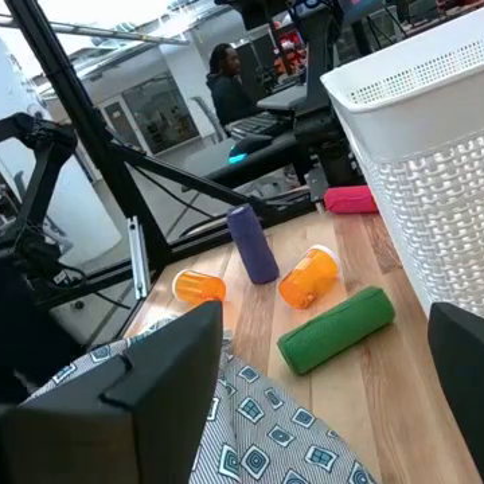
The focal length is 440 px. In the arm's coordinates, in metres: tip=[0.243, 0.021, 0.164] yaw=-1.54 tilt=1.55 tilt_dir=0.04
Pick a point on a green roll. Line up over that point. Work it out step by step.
Green roll: at (328, 335)
Spot straight below the gripper: below the picture
Gap right in the picture ≈ -0.034 m
Gap up in the picture ≈ 0.234 m
Picture right, in the arm's axes = (cos(yaw), sin(yaw)) = (cos(-1.54), sin(-1.54)) = (0.031, -1.000)
Picture up, in the arm's axes = (-sin(yaw), cos(yaw)) = (1.000, 0.031)
Move = gap right * picture right + gap up * picture up = -0.034 * (0.031, -1.000) + 0.234 * (1.000, 0.031) = (0.233, 0.041) m
Target = tip + move = (0.243, 0.021) + (0.233, 0.041) = (0.476, 0.062) m
Distance to move = sqrt(0.233^2 + 0.041^2) = 0.237 m
Lined up before moving (within 0.02 m)? 0.237 >= 0.02, so no
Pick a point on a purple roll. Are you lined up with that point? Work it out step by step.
Purple roll: at (245, 226)
Spot straight below the gripper: below the picture
Gap right in the picture ≈ -0.106 m
Gap up in the picture ≈ 0.426 m
Picture right, in the arm's axes = (cos(yaw), sin(yaw)) = (cos(-1.54), sin(-1.54)) = (0.031, -1.000)
Picture up, in the arm's axes = (-sin(yaw), cos(yaw)) = (1.000, 0.031)
Move = gap right * picture right + gap up * picture up = -0.106 * (0.031, -1.000) + 0.426 * (1.000, 0.031) = (0.423, 0.119) m
Target = tip + move = (0.243, 0.021) + (0.423, 0.119) = (0.666, 0.140) m
Distance to move = sqrt(0.423^2 + 0.119^2) = 0.439 m
Lined up (within 0.02 m)? 0.439 >= 0.02, so no
